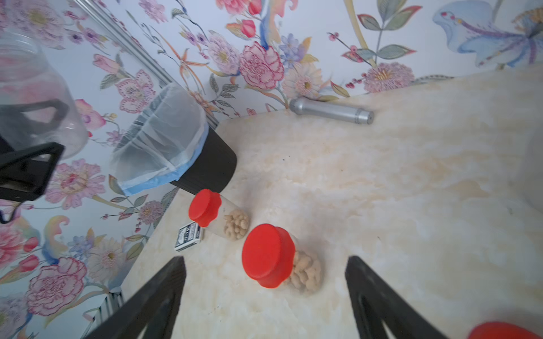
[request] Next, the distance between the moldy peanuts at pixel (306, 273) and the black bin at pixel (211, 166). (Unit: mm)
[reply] 365 mm.
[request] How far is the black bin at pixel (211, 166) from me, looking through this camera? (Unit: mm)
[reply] 546 mm.
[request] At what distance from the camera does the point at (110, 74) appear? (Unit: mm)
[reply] 673 mm.
